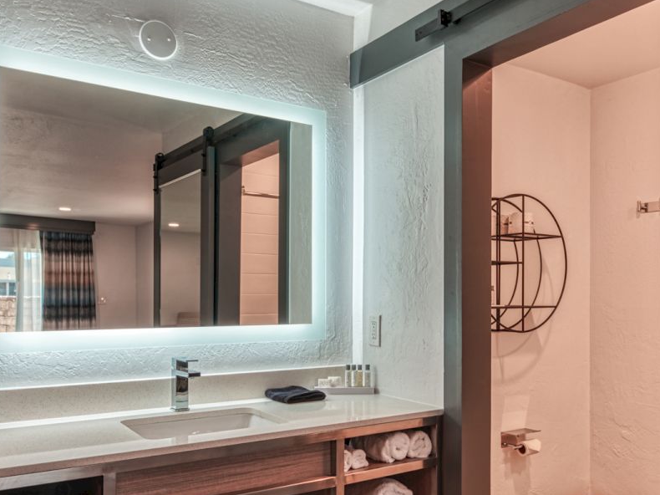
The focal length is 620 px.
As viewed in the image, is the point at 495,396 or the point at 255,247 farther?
the point at 495,396

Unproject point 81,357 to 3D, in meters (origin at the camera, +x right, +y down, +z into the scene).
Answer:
(-0.82, 0.37, 2.04)

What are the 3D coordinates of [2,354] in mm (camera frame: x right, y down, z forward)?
(-1012, 334, 1908)

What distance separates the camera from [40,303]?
198cm

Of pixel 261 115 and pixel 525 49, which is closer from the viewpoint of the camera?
pixel 525 49

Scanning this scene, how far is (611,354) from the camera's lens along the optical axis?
10.7 ft

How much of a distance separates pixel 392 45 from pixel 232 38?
611mm

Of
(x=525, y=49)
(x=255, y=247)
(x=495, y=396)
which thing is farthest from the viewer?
(x=495, y=396)

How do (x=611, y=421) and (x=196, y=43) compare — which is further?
(x=611, y=421)

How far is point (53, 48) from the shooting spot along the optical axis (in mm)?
2066

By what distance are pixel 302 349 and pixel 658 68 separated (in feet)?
7.49

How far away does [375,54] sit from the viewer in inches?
101

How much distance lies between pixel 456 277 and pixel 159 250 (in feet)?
3.42

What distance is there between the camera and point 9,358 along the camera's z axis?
6.29 feet

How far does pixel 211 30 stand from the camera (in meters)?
2.37

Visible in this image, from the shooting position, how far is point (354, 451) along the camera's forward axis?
6.44 ft

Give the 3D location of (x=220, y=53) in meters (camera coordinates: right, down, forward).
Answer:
(-0.41, -0.72, 2.38)

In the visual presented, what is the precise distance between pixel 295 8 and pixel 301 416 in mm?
1611

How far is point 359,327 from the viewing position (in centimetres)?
259

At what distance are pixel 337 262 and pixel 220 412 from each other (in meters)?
0.81

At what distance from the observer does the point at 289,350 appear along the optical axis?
8.08 ft

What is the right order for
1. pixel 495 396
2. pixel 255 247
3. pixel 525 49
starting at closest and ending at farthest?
1. pixel 525 49
2. pixel 255 247
3. pixel 495 396

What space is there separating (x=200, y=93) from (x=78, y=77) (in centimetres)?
42
